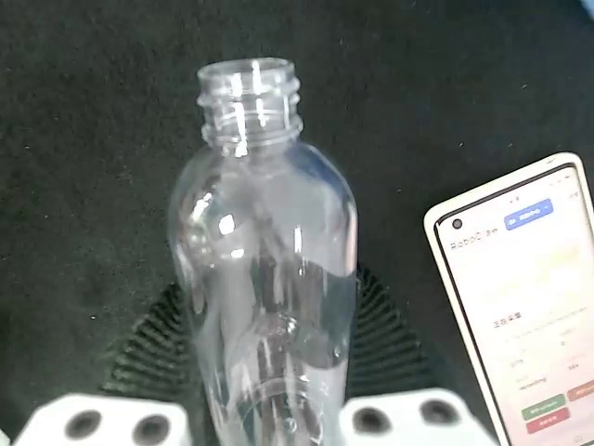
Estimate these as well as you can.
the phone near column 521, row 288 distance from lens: 205 mm.
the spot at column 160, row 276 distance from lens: 197 mm.
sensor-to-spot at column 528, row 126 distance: 188 mm.
